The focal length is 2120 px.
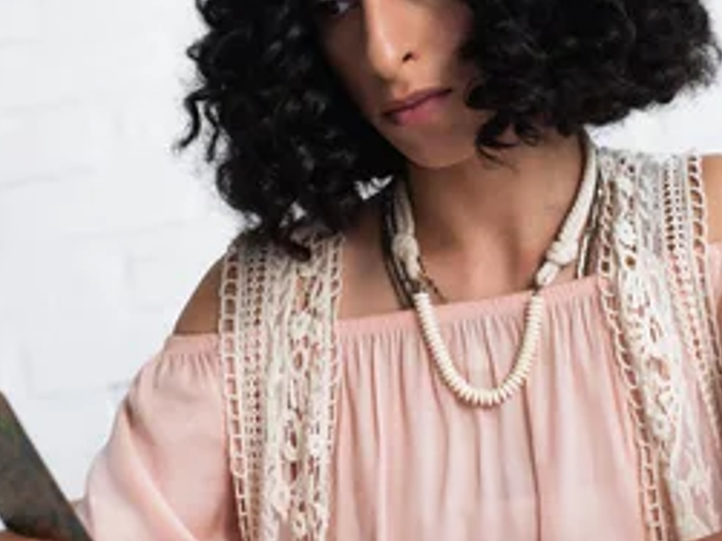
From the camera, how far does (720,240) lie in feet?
5.62

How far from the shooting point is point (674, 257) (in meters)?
1.71

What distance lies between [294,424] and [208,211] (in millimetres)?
864

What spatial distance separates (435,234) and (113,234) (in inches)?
35.5

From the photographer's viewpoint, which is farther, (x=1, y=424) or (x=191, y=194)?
(x=191, y=194)

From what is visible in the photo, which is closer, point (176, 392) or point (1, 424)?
point (1, 424)

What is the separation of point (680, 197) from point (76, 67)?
1.15 meters

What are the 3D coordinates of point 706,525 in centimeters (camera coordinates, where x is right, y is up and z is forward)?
(27, -20, 167)

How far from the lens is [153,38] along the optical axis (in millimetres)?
2668

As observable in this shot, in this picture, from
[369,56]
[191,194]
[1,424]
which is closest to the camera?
[1,424]

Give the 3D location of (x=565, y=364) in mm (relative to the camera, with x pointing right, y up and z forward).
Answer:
(166, -76, 1725)

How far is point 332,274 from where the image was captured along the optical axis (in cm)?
184

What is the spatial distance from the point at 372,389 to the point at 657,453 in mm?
244

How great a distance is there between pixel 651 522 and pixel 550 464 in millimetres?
91

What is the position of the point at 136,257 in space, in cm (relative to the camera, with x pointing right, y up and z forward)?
(-28, 2, 263)

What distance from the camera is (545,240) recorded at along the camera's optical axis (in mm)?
1778

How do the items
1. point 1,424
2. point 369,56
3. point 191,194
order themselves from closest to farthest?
point 1,424, point 369,56, point 191,194

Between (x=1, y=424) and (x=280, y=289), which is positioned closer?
(x=1, y=424)

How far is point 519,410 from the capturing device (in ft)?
5.68

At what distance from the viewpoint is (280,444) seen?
1.77m

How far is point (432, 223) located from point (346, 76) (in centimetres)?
15

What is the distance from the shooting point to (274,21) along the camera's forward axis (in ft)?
5.76

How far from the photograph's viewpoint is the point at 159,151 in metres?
2.65
